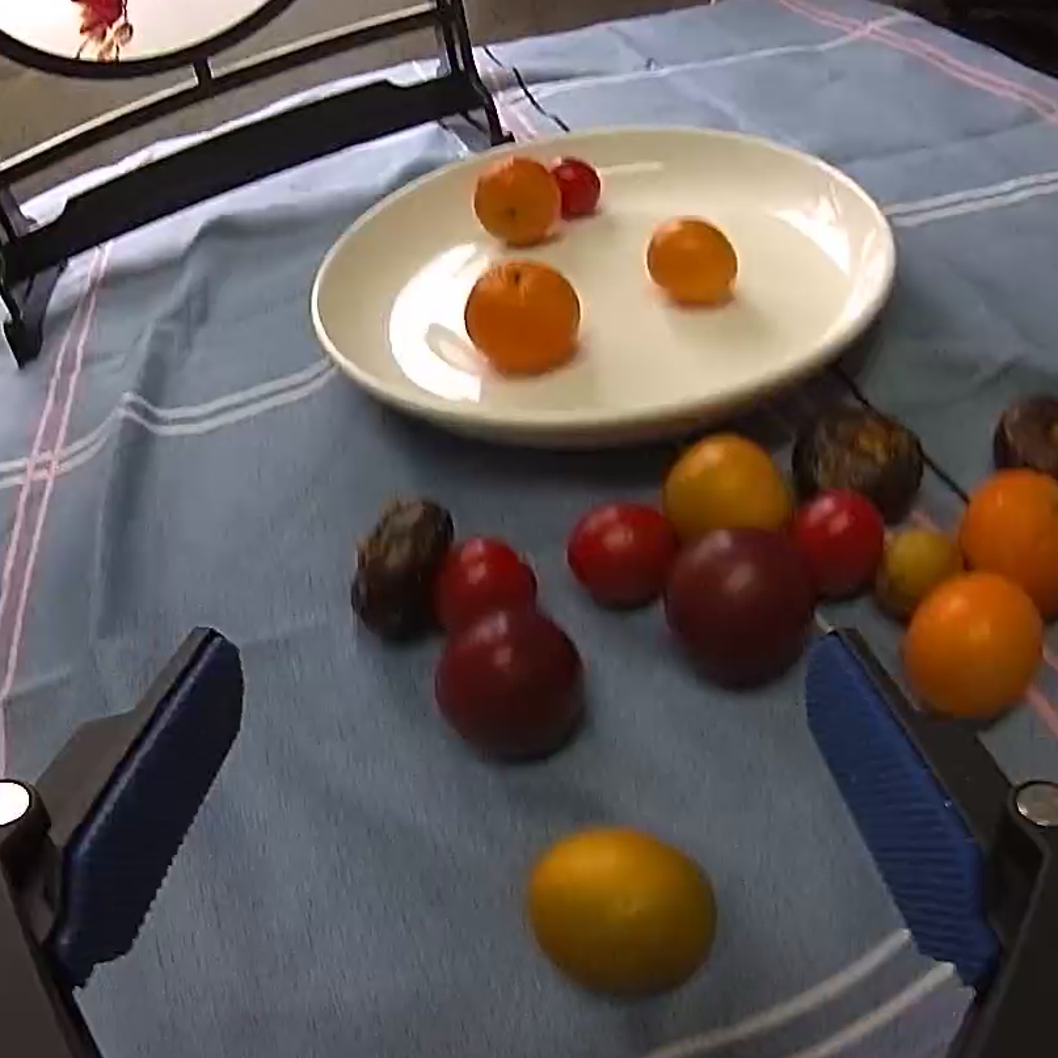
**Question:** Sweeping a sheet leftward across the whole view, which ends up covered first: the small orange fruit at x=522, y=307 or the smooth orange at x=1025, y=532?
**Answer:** the smooth orange

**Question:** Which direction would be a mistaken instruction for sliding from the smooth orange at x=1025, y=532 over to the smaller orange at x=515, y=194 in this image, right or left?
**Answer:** right

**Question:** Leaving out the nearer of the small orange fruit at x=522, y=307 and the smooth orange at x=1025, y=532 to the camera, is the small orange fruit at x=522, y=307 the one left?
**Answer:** yes

